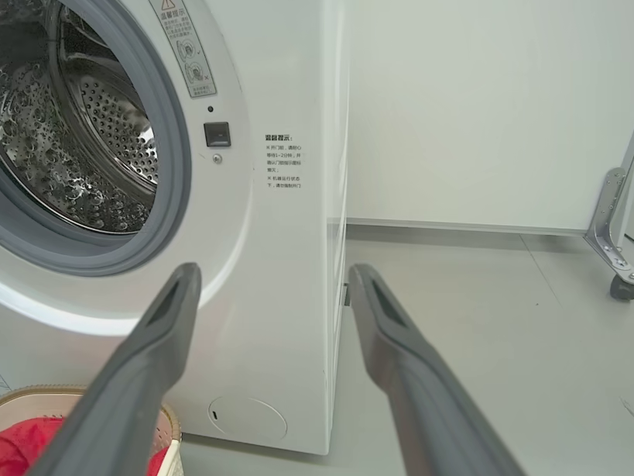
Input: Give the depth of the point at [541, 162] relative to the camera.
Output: ~885 mm
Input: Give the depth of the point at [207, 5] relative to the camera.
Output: ~275 mm
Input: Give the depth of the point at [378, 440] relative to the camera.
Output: ~550 mm
